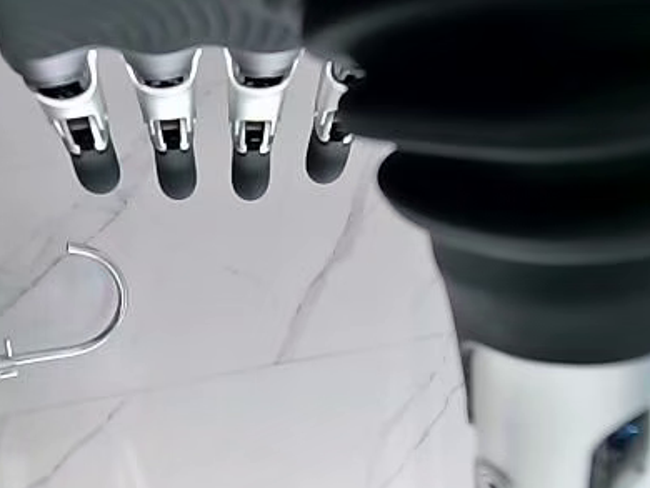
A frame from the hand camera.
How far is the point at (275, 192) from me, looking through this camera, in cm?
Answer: approx. 117 centimeters
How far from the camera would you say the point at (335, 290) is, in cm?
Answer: approx. 125 centimeters
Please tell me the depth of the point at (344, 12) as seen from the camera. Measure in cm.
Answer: approx. 7 centimeters
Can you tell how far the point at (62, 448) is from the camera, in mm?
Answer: approx. 954 millimeters
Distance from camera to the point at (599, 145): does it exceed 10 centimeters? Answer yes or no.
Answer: no
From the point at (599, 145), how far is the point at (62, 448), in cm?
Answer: approx. 113 centimeters
